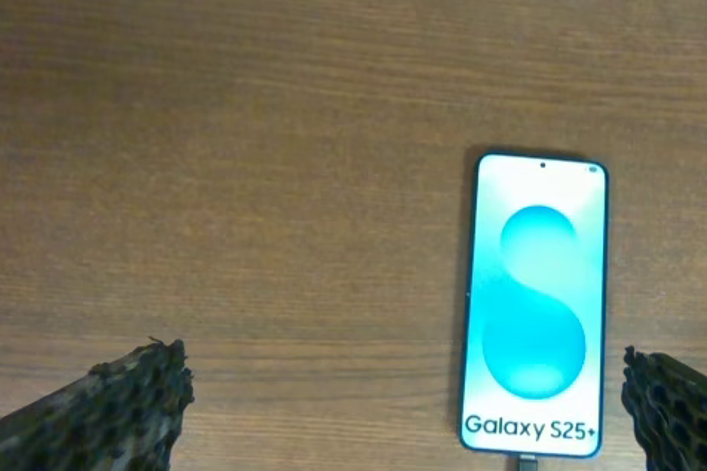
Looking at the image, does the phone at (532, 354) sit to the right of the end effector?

Yes

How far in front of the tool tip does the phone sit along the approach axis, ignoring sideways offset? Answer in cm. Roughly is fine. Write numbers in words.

Twelve centimetres

